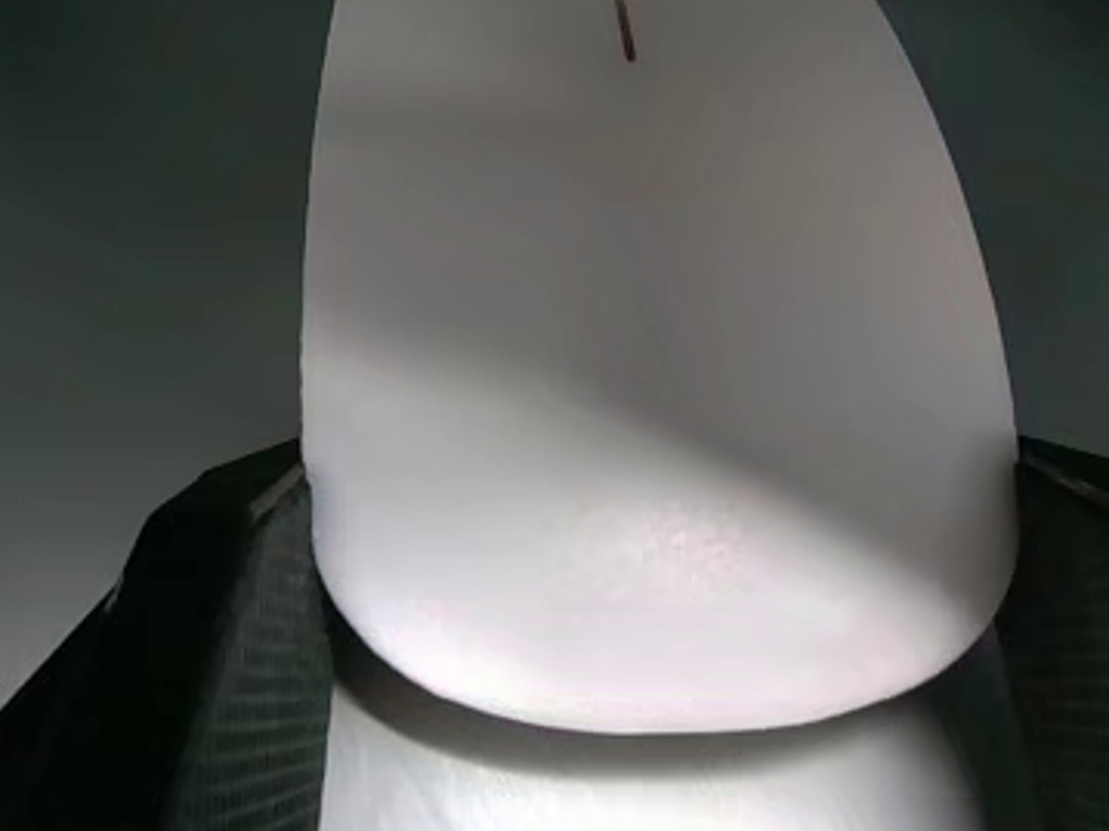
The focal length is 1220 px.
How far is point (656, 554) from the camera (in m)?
0.088
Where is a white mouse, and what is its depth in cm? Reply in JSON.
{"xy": [662, 437], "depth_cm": 9.1}
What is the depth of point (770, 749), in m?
0.098
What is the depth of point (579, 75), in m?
0.113
